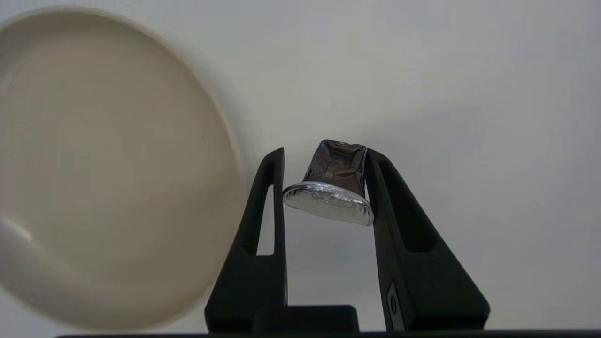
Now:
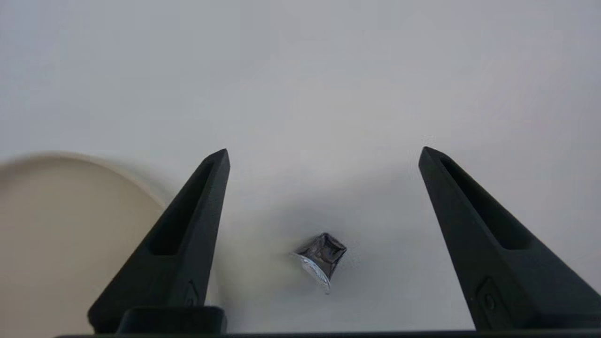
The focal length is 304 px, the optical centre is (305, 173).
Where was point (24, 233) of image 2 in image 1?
[34, 110]
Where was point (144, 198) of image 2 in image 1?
[157, 69]
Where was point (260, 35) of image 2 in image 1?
out of view
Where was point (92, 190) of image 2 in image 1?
[101, 62]
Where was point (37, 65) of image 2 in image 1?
out of view
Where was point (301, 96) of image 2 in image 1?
out of view
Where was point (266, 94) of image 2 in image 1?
out of view
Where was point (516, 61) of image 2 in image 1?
out of view
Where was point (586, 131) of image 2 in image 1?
out of view
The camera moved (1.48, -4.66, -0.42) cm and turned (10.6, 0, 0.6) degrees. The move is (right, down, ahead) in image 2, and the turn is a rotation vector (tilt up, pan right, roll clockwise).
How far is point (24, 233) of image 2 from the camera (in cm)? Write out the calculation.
Same point in image 1: (34, 110)
Lens distortion: small
Without the rotation = (34, 110) rotated by (-10.6, 0, -0.6) degrees = (39, 170)
Shift in y = 170 - 233 = -63 px
Pixels from centre = 170 - 173 = -3 px
Depth = (focal length * move down - pixels from centre * move ahead) / shift = (304 * (-4.66) - (-3) * (-0.42)) / (-63) = (-1416.64 - 1.26) / (-63) = -1417.9 / (-63) = 22.5 cm
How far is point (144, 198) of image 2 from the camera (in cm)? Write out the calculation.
Same point in image 1: (157, 69)
Lens distortion: small
Without the rotation = (157, 69) rotated by (-10.6, 0, -0.6) degrees = (163, 130)
Shift in y = 130 - 198 = -68 px
Pixels from centre = 130 - 173 = -43 px
Depth = (focal length * move down - pixels from centre * move ahead) / shift = (304 * (-4.66) - (-43) * (-0.42)) / (-68) = (-1416.64 - 18.06) / (-68) = -1434.7 / (-68) = 21.1 cm
